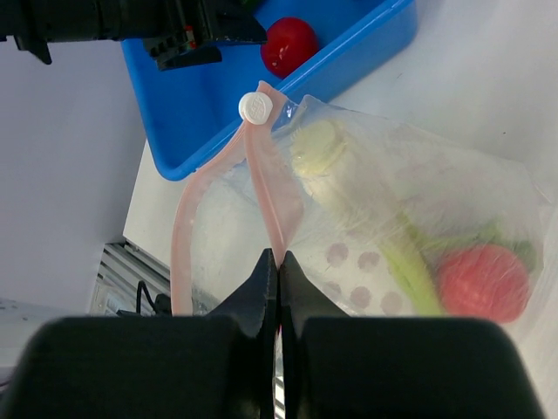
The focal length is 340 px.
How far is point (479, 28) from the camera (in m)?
0.375
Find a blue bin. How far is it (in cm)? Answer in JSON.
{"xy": [188, 105], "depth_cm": 55.5}
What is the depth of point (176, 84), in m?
0.557
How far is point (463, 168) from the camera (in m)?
0.381
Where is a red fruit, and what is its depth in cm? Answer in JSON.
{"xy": [291, 44], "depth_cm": 42.8}
